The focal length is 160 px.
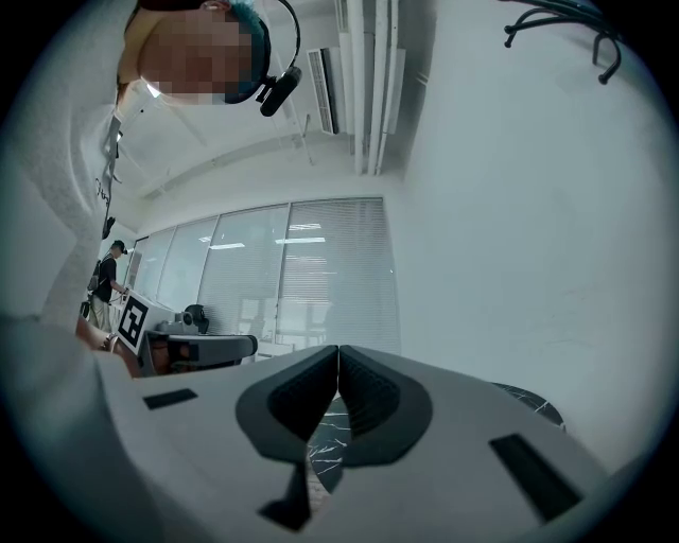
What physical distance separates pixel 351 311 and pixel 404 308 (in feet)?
1.580

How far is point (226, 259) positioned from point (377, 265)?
5.543 ft

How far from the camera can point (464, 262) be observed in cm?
81.3

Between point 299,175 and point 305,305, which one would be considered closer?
point 305,305

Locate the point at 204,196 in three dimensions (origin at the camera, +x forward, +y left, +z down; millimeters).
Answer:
(2057, 2242, -1182)

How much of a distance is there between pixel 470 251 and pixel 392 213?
102.7 centimetres

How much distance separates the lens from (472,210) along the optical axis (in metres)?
0.691

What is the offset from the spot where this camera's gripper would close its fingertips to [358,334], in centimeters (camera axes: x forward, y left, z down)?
(121.0, -17.6, 53.2)

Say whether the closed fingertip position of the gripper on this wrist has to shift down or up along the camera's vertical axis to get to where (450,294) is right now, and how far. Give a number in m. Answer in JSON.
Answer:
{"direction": "down", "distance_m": 0.136}

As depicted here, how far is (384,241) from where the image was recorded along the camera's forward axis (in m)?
1.548

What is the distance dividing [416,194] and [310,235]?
1.189 meters

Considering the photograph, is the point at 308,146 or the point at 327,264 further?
the point at 308,146

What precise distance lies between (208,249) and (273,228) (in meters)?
0.969

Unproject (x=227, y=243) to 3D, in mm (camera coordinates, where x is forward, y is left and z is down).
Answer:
(1707, 1358, -295)

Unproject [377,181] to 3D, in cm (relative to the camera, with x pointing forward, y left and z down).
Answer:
(177.6, -46.9, -104.4)

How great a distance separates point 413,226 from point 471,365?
52.87 inches

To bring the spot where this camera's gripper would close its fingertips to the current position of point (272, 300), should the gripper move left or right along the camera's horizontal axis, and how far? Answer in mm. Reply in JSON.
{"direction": "left", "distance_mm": 634}

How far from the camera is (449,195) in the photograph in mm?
893

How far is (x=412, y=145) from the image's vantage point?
135.4 cm

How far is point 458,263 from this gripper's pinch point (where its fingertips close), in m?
1.089

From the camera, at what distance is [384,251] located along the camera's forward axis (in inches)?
59.70

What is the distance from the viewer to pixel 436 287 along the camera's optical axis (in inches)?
46.55

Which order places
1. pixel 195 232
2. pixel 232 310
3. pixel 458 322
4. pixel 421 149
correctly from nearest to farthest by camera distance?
pixel 458 322 < pixel 421 149 < pixel 232 310 < pixel 195 232

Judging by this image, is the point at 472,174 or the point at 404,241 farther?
the point at 404,241

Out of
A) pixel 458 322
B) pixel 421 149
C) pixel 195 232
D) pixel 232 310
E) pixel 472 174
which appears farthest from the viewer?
pixel 195 232

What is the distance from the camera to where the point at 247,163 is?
2152 mm

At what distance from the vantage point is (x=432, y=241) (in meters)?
1.227
